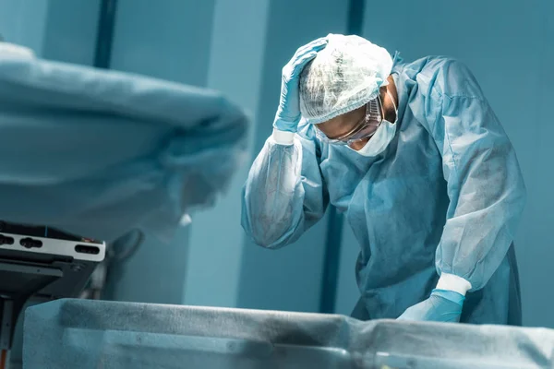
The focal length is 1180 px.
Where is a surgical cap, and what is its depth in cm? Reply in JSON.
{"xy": [343, 77], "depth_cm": 253.0}
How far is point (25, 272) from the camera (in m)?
2.759
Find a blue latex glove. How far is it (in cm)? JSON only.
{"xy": [292, 86], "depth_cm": 258.5}
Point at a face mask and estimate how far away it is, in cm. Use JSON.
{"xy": [379, 136], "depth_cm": 258.8}
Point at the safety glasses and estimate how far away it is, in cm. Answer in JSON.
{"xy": [360, 126], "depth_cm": 257.2}
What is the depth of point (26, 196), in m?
1.658
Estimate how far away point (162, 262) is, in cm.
333.6
